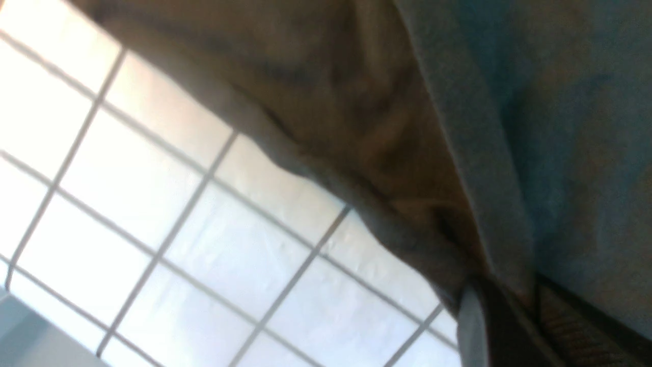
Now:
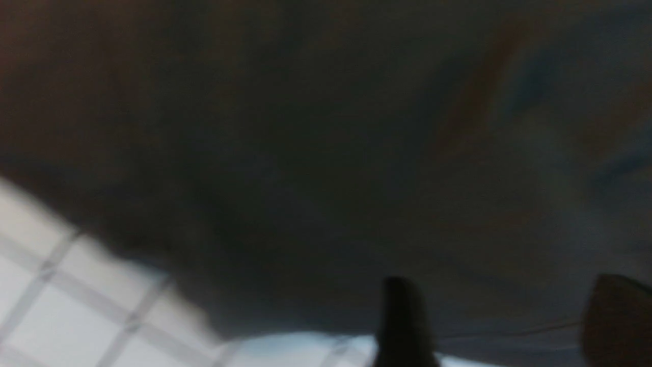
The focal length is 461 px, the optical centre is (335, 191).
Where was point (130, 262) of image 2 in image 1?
[296, 172]
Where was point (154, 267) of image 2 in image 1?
[326, 182]
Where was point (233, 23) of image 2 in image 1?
out of view
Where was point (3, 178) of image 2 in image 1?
[137, 46]
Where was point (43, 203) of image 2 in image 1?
[187, 84]
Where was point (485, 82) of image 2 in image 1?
out of view
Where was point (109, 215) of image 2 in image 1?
[270, 105]
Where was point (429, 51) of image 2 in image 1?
out of view
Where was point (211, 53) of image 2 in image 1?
out of view
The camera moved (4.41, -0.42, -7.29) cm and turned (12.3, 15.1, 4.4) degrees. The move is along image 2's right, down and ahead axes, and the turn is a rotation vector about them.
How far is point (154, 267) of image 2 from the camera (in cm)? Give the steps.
Match in image 1: (326, 182)
Lens distortion: small
Corrected for the turn = (326, 182) rotated by (-12.3, -15.1, -4.4) degrees = (202, 290)
Parallax in x = 202 - 154 = 48 px
Pixels from centre = 202 - 335 = -133 px
Depth = (focal length * move right - pixels from centre * move ahead) / parallax = (461 * 4.41 - (-133) * (-7.29)) / 48 = (2033.01 - 969.57) / 48 = 1063.44 / 48 = 22.2 cm
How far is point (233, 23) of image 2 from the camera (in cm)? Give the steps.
Match in image 1: out of view, so can't triangulate
Depth by eye: about 22.4 cm
